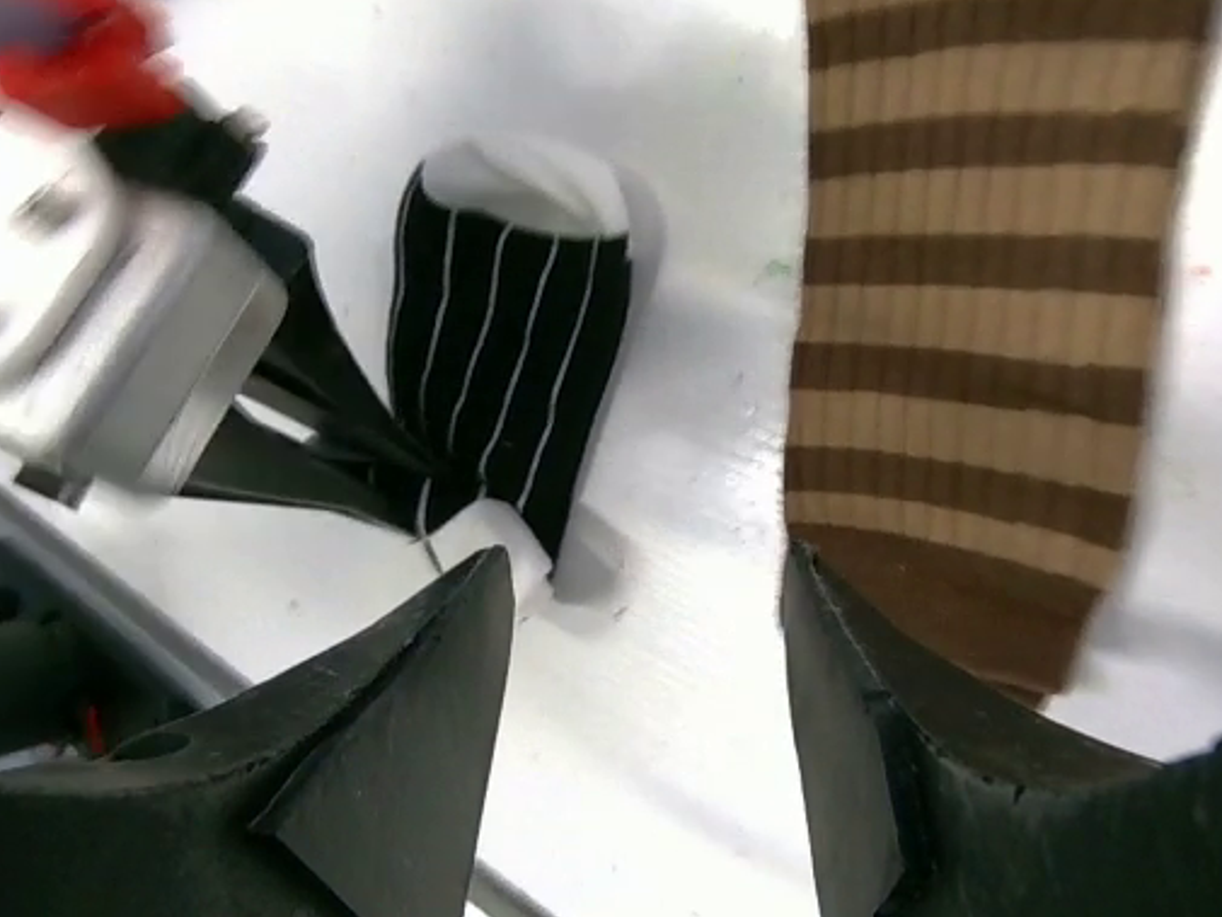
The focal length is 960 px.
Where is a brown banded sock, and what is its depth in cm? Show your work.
Pixel: (1010, 32)
Edge pixels: (805, 279), (1163, 291)
Span in the image = √((1163 − 805)² + (291 − 279)²) = 358 px
True span ≈ 7.7 cm
Depth = focal length × true span ÷ span in the image = 960 × 7.7 ÷ 358 = 20.6 cm
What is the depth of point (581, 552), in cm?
28.1
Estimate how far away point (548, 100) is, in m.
0.272
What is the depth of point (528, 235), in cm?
27.2
